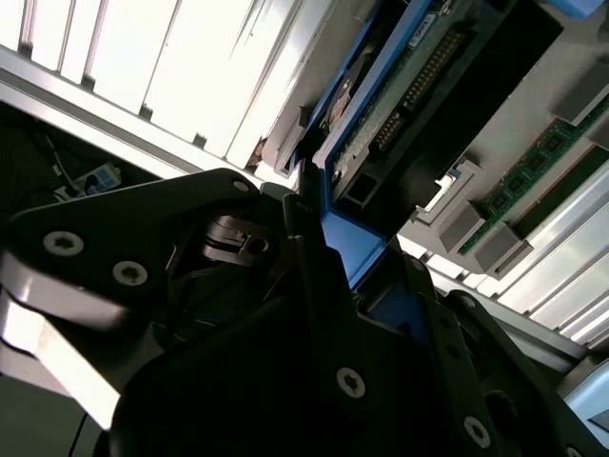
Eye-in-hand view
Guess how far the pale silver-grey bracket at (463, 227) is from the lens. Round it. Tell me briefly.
11 inches from the camera.

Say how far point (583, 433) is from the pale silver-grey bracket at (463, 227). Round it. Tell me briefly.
Roughly 8 inches in a straight line.

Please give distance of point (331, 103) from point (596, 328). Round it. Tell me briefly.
About 13 inches.

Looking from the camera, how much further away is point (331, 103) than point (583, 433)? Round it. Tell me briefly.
Around 5 inches deeper.

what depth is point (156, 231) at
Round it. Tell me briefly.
Point (156, 231) sits about 3 inches away.

